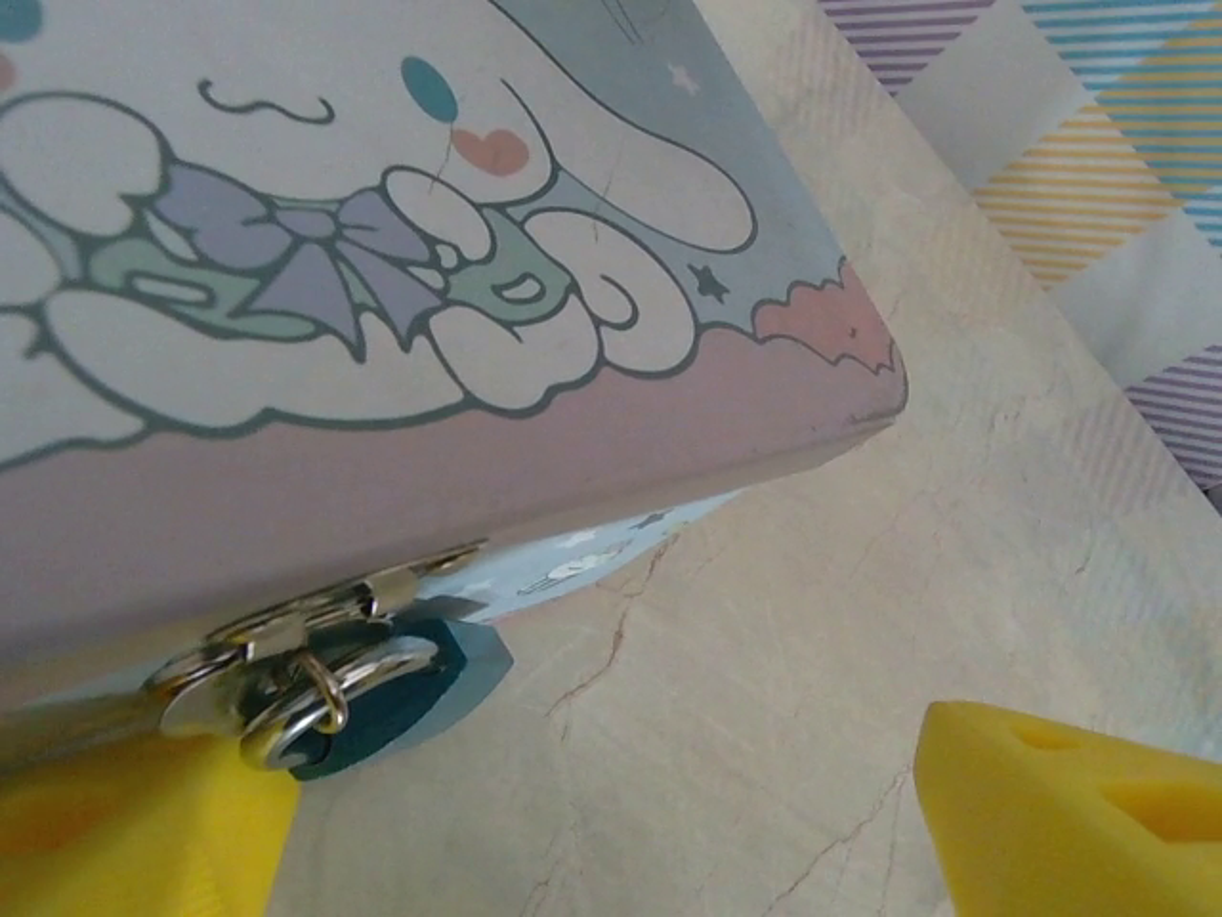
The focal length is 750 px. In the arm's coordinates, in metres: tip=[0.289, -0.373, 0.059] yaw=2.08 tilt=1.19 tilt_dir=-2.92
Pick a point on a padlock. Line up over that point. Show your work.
Padlock: at (443, 673)
Where the gripper would land: (465, 804)
Gap right in the picture ≈ -0.023 m
Gap up in the picture ≈ 0.004 m
Picture right, in the arm's axes = (cos(yaw), sin(yaw)) = (cos(2.08), sin(2.08)) = (-0.487, 0.873)
Picture up, in the arm's axes = (-sin(yaw), cos(yaw)) = (-0.873, -0.487)
Move = gap right × picture right + gap up × picture up = -0.023 × (-0.487, 0.873) + 0.004 × (-0.873, -0.487) = (0.008, -0.022) m
New position = tip + move = (0.289, -0.373) + (0.008, -0.022) = (0.297, -0.395) m
Length of the move = √(0.008² + (-0.022)²) = 0.023 m
Already lined up (within 0.02 m)? 0.023 ≥ 0.02, so no
